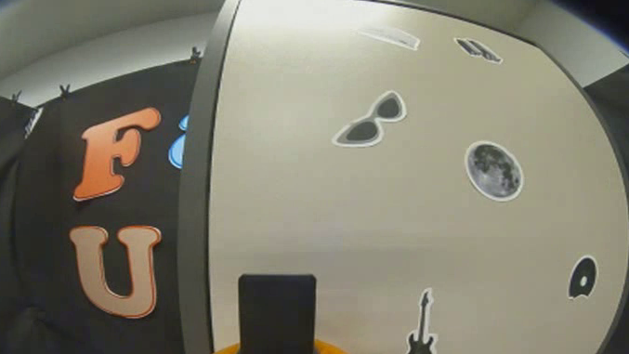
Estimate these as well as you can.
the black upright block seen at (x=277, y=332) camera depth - 4.0 inches
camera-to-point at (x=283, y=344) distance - 3.9 inches
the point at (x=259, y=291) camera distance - 4.1 inches
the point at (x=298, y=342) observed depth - 4.0 inches
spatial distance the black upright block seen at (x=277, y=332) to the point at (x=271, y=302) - 0.6 inches
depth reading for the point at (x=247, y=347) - 3.8 inches
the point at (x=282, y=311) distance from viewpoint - 4.1 inches
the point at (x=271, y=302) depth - 4.1 inches
